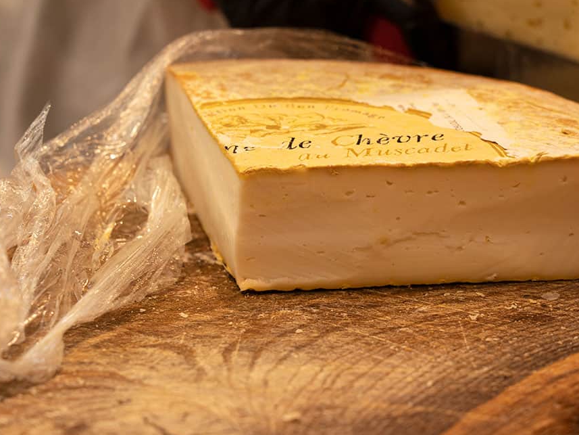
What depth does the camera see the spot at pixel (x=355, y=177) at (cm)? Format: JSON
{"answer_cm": 48.3}
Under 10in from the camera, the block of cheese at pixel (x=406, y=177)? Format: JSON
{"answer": false}
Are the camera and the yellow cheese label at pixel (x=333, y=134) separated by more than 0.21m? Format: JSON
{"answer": true}
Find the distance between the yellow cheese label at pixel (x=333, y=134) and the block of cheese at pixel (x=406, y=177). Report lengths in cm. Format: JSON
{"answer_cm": 3.8}
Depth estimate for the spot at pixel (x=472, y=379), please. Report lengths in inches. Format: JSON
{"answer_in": 17.4}
